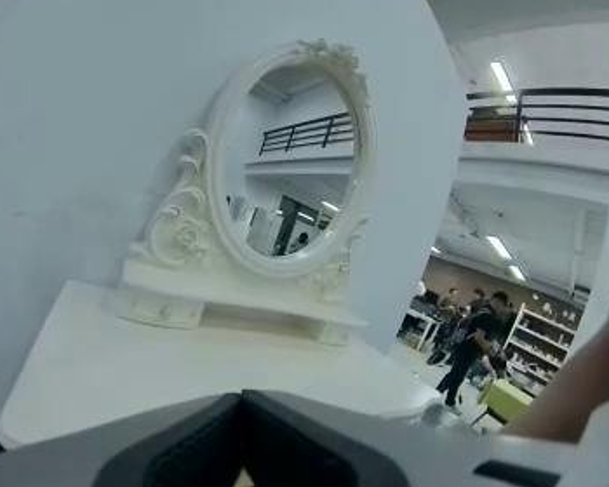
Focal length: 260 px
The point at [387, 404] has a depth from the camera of 21.3in.
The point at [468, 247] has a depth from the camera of 191.7in.
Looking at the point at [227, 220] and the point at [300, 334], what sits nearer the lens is the point at [227, 220].
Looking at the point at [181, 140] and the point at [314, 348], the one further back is the point at [314, 348].
